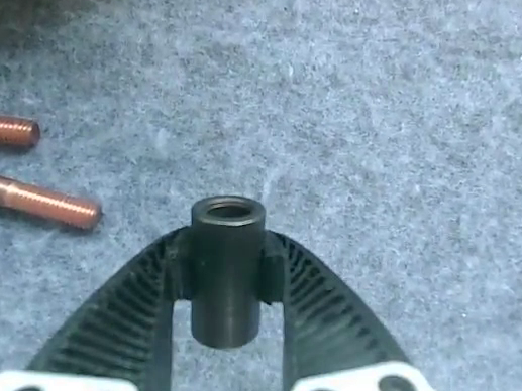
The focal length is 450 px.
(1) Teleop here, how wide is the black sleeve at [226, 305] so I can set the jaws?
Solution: Roughly 1.9 cm
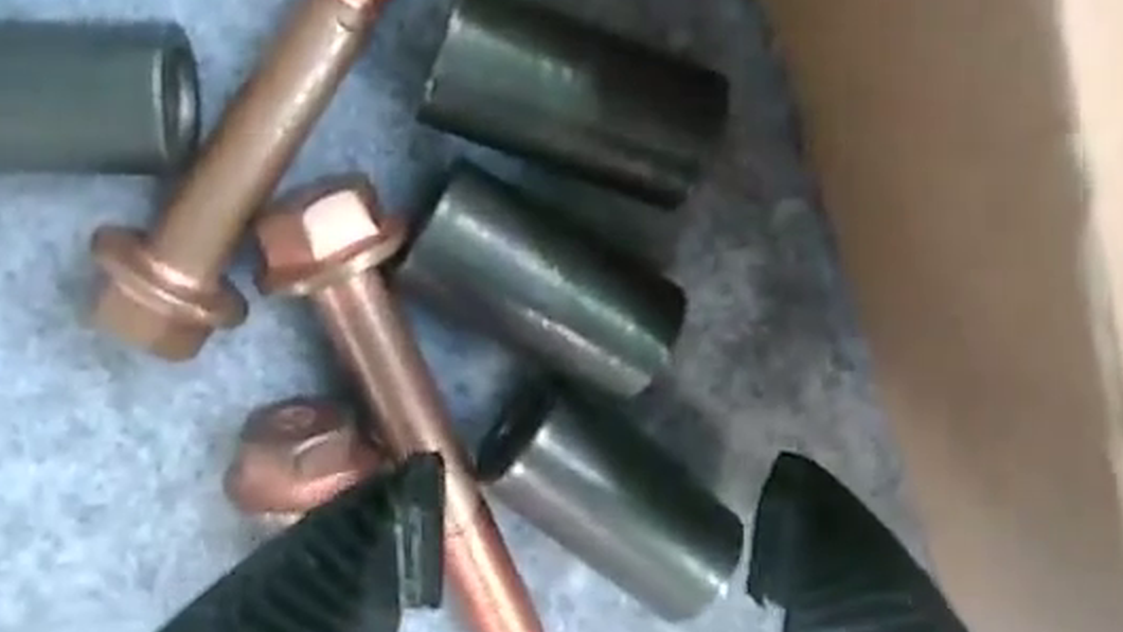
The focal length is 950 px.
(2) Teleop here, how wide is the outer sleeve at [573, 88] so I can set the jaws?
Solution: Roughly 1.8 cm
